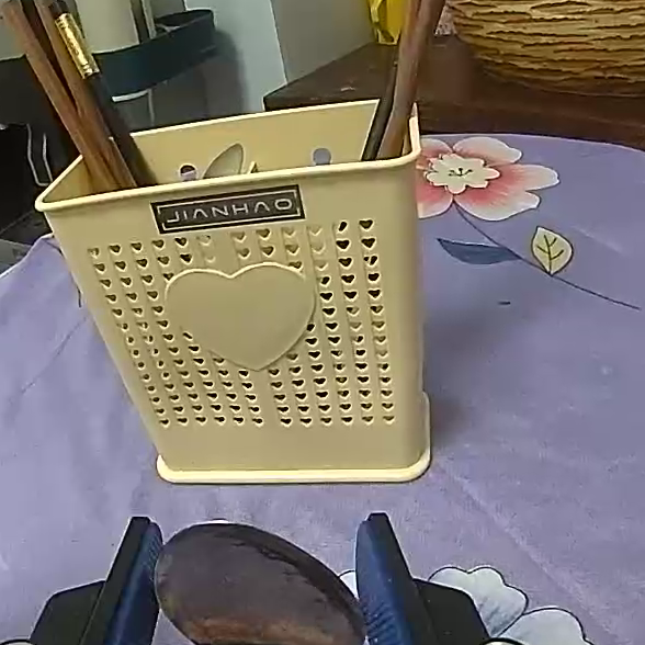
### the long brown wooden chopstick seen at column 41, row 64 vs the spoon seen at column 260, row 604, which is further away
the long brown wooden chopstick

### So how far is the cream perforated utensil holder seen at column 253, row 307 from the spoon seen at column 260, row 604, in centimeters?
approx. 15.9 cm

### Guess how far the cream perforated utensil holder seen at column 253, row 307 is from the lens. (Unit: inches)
approx. 9.9 in

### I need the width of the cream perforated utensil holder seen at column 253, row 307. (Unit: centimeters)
approx. 13.1 cm

